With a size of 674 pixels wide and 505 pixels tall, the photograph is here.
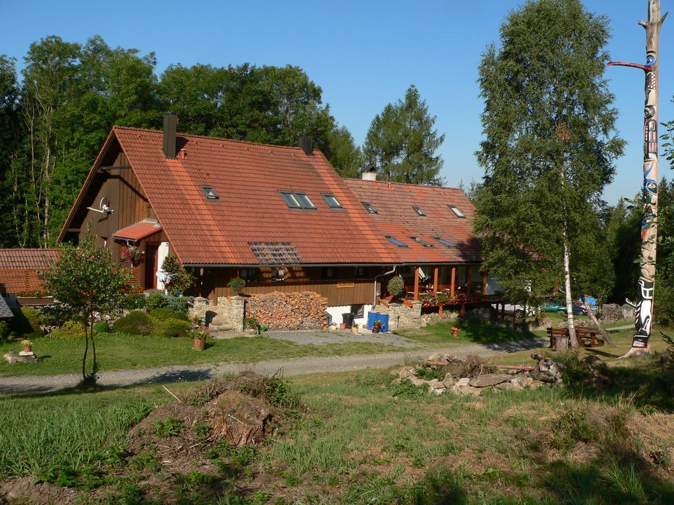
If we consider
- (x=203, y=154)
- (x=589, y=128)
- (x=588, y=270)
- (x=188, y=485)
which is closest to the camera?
(x=188, y=485)

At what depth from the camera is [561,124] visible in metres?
23.2

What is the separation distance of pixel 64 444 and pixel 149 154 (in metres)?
20.1

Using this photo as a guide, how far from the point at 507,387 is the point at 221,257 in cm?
1378

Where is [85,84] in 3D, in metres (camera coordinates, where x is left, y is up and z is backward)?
(17.73, 11.84, -45.94)

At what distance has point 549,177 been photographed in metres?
22.6

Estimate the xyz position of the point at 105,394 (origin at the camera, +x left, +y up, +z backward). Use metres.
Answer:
(4.67, -2.87, -13.17)

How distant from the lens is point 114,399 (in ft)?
39.9

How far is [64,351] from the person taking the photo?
1845cm

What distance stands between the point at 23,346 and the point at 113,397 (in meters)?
6.59

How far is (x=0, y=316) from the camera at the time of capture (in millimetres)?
18562

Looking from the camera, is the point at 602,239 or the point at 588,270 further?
the point at 588,270

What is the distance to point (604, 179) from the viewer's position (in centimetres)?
2348

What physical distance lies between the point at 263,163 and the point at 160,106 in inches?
693

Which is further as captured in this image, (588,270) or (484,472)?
(588,270)

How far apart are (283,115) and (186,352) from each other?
32.5m

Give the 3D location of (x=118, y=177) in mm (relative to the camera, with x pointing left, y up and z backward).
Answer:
(9755, 3377, -29172)

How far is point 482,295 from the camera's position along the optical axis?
106 feet

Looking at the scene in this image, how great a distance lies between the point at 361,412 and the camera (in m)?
11.0

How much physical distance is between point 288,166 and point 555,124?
12.9 metres

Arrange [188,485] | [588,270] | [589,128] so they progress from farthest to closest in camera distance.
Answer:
[588,270] > [589,128] > [188,485]

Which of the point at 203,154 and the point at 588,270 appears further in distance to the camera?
the point at 588,270

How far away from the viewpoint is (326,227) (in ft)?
94.0
